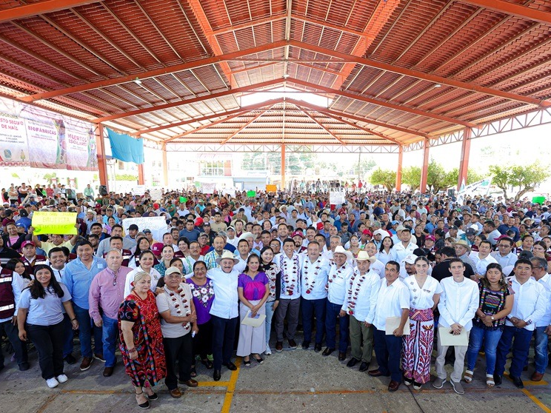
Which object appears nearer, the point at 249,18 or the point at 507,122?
the point at 249,18

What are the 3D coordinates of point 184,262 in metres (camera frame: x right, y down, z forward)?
(-1.36, 0.84, 4.57)

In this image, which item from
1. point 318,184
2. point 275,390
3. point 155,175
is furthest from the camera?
point 155,175

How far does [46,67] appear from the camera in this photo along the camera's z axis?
10.5 m

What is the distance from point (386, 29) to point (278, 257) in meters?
8.71

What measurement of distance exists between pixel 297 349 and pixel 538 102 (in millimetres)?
14047

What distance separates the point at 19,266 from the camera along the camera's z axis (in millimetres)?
4069

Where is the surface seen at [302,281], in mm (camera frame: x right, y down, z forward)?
(424, 1137, 4449)

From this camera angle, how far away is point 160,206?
12117 millimetres

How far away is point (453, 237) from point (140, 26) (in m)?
10.0

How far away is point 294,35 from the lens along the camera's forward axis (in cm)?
1232

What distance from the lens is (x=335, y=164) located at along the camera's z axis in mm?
63760

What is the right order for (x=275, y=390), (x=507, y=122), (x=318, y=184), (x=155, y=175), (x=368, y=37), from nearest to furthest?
1. (x=275, y=390)
2. (x=368, y=37)
3. (x=507, y=122)
4. (x=318, y=184)
5. (x=155, y=175)

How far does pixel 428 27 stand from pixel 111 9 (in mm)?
8656

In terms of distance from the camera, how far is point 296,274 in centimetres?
442

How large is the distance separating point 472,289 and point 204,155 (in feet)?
114

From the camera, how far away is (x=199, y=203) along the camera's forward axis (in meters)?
12.3

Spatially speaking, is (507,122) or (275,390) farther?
(507,122)

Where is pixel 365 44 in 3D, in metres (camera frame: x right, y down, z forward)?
(3.25, -5.83, 10.35)

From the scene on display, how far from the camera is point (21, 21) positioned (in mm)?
7695

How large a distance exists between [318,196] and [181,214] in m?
7.94

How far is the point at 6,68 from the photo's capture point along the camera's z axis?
33.0 feet
